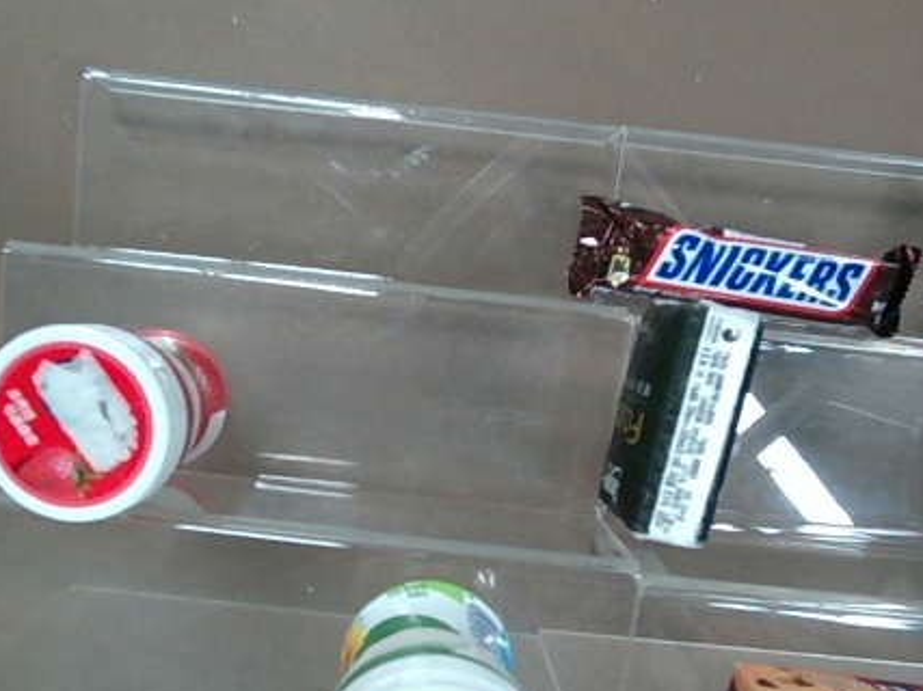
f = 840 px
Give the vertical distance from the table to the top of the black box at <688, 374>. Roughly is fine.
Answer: Around 14cm.
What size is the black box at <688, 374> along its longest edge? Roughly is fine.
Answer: Around 7cm.
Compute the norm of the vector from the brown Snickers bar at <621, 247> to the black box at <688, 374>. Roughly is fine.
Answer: Around 12cm.
